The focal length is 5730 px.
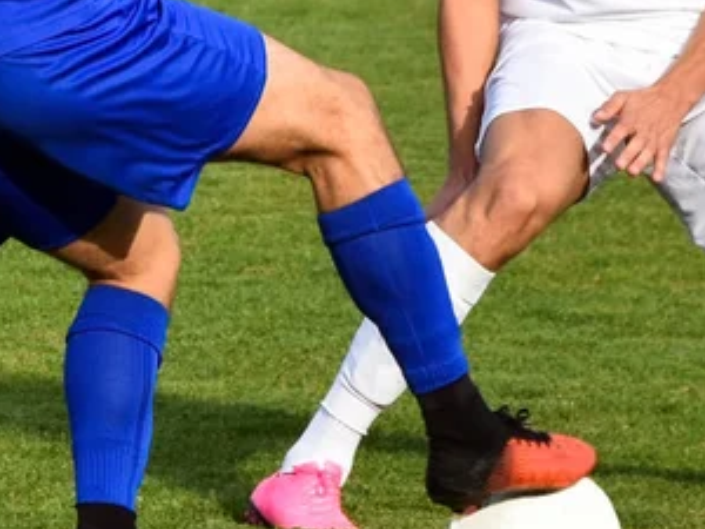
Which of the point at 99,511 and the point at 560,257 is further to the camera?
the point at 560,257

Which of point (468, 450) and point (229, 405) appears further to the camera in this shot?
point (229, 405)

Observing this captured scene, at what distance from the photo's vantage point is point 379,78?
25.0 m

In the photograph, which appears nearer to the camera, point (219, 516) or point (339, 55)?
point (219, 516)

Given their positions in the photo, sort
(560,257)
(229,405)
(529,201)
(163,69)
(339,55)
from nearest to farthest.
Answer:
(163,69) → (529,201) → (229,405) → (560,257) → (339,55)

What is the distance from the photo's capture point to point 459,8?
41.6 feet

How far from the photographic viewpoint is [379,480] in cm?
1275

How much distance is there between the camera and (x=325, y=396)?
13356 mm

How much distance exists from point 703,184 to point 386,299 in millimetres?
2691

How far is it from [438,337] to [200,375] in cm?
531

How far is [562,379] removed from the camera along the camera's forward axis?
14939 mm

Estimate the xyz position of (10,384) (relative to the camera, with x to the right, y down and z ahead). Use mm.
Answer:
(-876, 307, 14707)

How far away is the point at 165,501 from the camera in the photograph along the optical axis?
12206mm

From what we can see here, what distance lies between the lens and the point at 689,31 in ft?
41.1

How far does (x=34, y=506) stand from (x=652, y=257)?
21.9ft

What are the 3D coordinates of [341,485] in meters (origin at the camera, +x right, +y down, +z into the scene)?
(-0.02, 0.47, 12.18)

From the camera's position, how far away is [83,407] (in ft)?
32.3

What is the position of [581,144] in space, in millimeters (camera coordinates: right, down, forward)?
(486, -254, 12149)

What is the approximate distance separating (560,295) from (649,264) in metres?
0.99

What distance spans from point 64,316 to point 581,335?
4.93 ft

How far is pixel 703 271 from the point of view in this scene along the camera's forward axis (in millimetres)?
17968

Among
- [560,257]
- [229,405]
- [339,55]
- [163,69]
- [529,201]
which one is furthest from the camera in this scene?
[339,55]

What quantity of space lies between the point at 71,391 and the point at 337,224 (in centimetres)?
59
